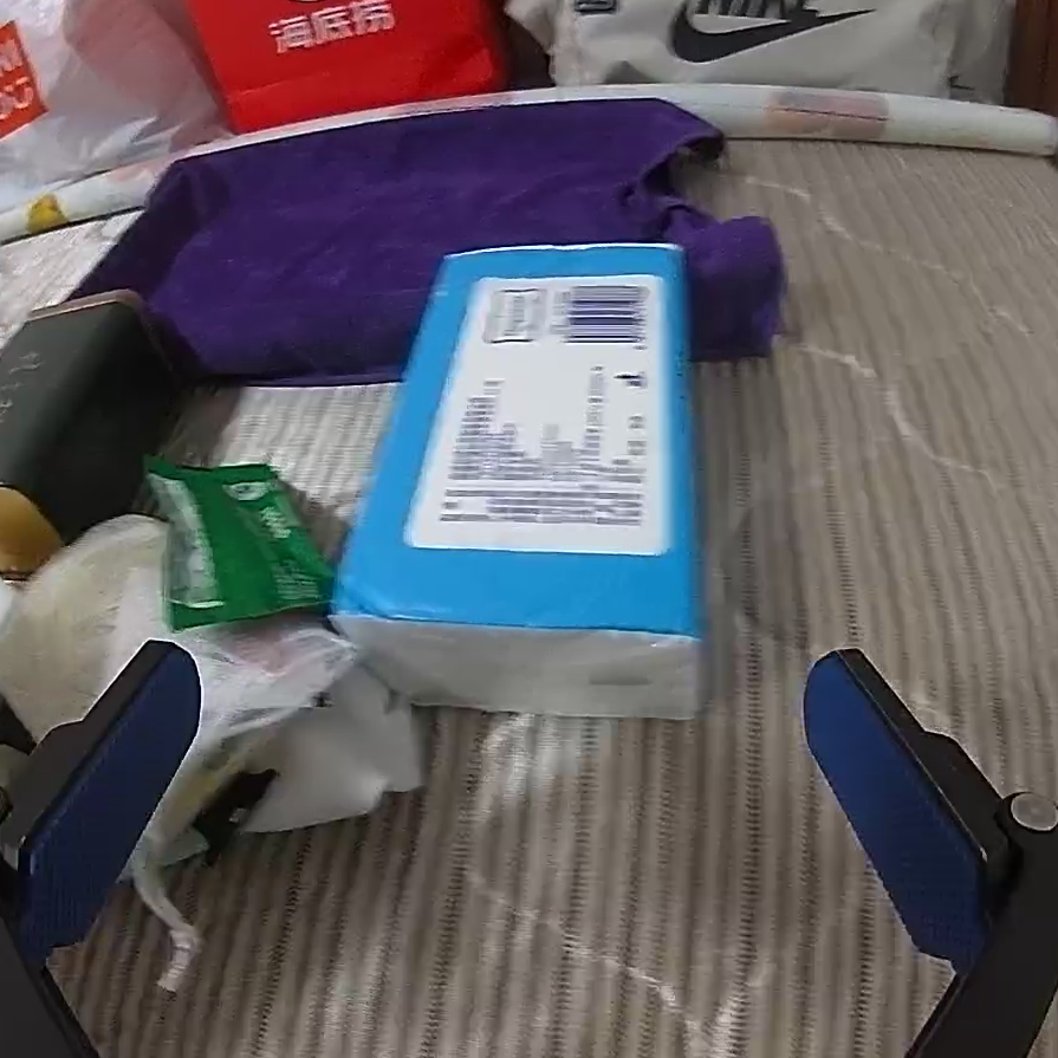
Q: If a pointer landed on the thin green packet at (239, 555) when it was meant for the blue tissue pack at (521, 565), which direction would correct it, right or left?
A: right
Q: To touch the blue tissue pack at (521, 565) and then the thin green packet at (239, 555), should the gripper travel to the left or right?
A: left
